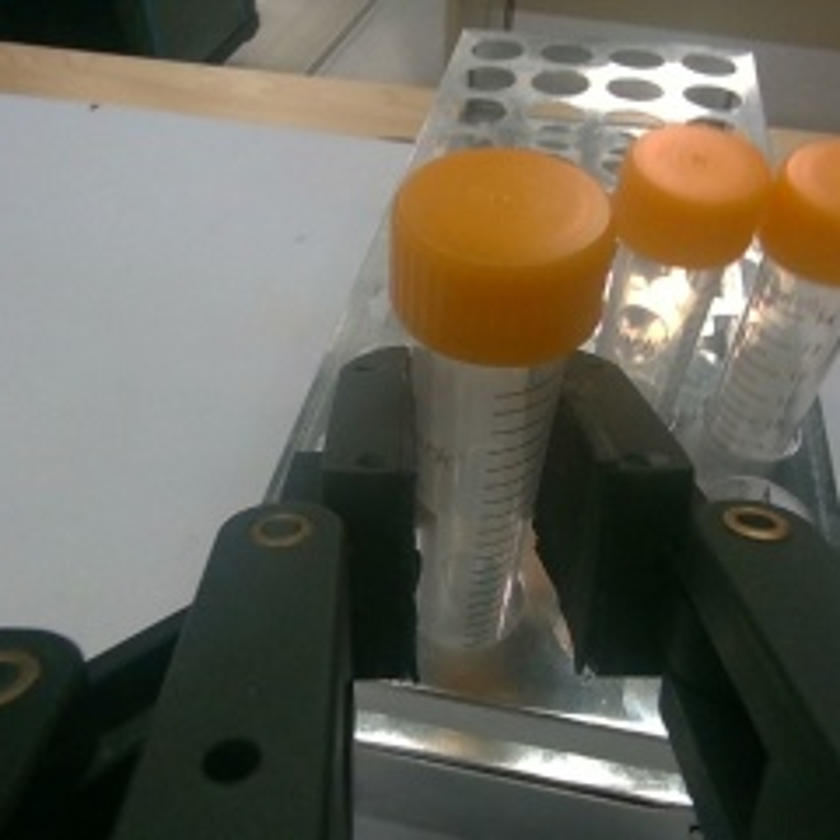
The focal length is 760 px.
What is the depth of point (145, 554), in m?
0.211
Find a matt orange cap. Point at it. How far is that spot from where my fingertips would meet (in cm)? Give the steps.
Where the fingertips would meet: at (479, 464), depth ≈ 11.2 cm
Matt orange cap: at (694, 173), depth ≈ 10.3 cm
Forward = object depth - fingertip depth = 10.3 - 11.2 = -0.9 cm
Right of the fingertips ≈ 2.9 cm
Down from the fingertips ≈ -4.0 cm
Total distance = √(forward² + right² + down²) = √((-0.9)² + 2.9² + (-4.0)²) = 5.0 cm
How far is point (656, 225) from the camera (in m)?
0.105
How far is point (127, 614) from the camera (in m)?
0.199
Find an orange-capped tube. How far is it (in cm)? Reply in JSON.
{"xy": [498, 218], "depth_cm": 6.3}
